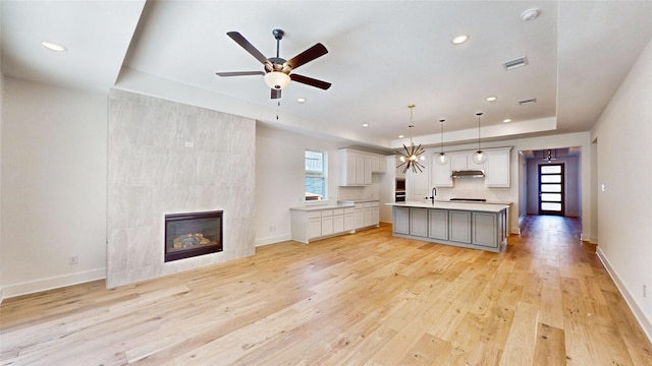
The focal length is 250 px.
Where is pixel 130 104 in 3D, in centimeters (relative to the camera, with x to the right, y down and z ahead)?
(-268, -108, 345)

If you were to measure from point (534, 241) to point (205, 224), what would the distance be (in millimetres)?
7004

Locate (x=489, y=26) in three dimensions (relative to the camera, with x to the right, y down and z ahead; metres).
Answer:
(1.52, -1.45, 2.34)

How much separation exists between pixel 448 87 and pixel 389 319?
11.0 ft

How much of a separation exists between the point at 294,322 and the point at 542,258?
457 cm

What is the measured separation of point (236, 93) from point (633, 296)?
5.60 m

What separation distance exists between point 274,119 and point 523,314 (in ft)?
15.2

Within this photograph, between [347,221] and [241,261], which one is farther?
[347,221]

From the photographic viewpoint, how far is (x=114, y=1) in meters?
1.82

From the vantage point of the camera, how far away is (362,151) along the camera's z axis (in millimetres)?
7520

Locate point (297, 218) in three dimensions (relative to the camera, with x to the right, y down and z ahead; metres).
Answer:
(-0.65, 0.82, 5.87)

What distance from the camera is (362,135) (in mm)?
7051

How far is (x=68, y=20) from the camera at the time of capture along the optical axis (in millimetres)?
2006

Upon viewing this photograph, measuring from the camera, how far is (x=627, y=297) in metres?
2.78

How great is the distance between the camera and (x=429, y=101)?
14.5 ft

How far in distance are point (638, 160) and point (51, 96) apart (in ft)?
21.9

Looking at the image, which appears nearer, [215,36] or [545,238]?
[215,36]

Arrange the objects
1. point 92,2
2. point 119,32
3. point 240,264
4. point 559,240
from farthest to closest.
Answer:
point 559,240 → point 240,264 → point 119,32 → point 92,2

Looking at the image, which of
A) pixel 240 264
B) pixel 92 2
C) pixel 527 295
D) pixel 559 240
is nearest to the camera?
pixel 92 2

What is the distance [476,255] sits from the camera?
15.1 ft

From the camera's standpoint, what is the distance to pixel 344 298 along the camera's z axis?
9.60 feet

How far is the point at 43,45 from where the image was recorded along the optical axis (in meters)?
2.34

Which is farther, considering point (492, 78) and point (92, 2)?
point (492, 78)
